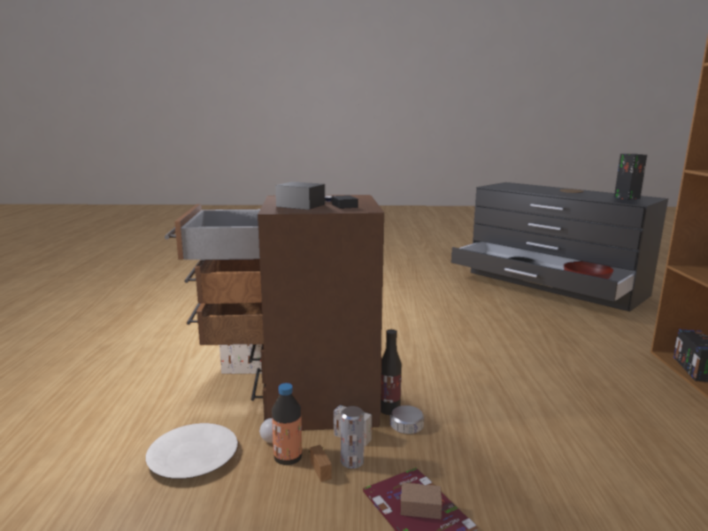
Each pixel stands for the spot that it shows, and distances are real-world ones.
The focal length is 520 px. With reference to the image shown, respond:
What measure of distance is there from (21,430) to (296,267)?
0.83 meters

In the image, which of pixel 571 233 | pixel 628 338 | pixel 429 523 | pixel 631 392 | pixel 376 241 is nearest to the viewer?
pixel 429 523

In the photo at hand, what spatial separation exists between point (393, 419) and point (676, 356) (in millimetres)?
1025

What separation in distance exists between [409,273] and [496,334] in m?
0.79

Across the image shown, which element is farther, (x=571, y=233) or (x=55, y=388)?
(x=571, y=233)

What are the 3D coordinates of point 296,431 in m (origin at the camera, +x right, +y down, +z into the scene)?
(-0.131, 0.376, 1.172)

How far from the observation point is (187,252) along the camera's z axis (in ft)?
3.90

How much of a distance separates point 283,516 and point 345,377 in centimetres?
35.6

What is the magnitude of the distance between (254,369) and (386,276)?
1.11 meters

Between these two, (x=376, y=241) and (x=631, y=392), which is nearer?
(x=376, y=241)

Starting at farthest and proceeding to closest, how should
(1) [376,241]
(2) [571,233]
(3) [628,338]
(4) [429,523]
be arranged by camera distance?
(2) [571,233] > (3) [628,338] > (1) [376,241] > (4) [429,523]

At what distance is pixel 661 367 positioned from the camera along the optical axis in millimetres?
1654

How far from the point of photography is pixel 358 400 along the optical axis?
4.282ft

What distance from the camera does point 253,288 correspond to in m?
1.23

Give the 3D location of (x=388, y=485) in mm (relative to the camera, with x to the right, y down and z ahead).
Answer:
(73, 472, 1110)

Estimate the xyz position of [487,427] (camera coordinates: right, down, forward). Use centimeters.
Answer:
(34.3, 41.8, 133.2)

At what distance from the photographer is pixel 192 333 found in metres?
1.90

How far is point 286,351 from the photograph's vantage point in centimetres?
125.1

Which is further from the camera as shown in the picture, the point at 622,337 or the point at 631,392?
the point at 622,337

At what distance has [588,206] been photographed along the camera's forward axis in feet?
7.04

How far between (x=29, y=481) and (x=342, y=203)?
36.40 inches

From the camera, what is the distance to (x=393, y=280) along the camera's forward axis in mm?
2508

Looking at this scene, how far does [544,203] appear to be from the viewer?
7.469 feet
